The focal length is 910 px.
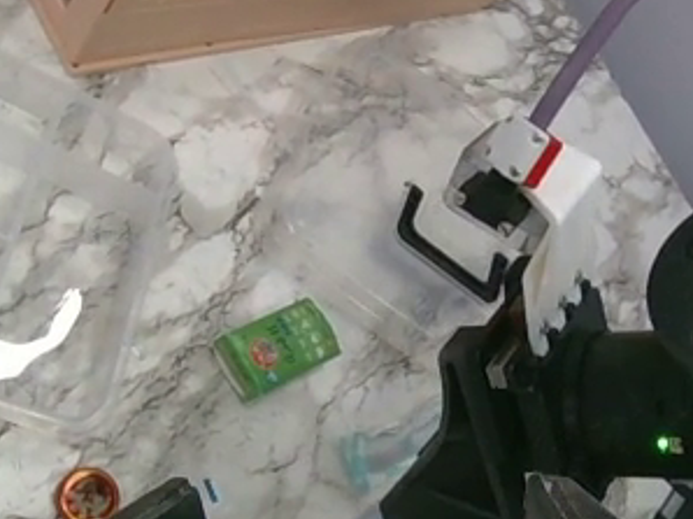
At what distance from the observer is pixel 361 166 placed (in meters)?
0.549

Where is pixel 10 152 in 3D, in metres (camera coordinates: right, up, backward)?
(-0.150, 0.046, -0.427)

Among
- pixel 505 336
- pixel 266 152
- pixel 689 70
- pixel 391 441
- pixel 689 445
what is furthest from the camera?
pixel 689 70

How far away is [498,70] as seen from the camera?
66.3cm

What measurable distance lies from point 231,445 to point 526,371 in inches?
6.69

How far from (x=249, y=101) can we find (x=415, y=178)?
114 mm

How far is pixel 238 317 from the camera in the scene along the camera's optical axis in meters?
0.460

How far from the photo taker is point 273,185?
506mm

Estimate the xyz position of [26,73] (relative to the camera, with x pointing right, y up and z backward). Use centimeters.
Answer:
(-14.8, 8.5, -44.8)

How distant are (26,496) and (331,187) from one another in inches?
9.55

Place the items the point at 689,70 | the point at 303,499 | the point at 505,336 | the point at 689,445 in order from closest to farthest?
the point at 689,445, the point at 505,336, the point at 303,499, the point at 689,70

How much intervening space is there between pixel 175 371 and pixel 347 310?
0.110m

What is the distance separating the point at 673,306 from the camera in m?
0.249

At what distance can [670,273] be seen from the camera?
0.253 metres

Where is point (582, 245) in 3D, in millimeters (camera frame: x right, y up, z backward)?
(85, 5, -325)

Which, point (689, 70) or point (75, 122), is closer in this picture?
point (75, 122)

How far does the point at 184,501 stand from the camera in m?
0.133

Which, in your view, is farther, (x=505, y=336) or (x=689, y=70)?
(x=689, y=70)

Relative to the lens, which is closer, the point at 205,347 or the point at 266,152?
the point at 205,347

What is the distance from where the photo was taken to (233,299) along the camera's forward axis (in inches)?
18.21

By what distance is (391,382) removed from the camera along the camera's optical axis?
19.60 inches

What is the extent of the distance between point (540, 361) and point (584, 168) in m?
0.068

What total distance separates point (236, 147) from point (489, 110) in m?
0.213
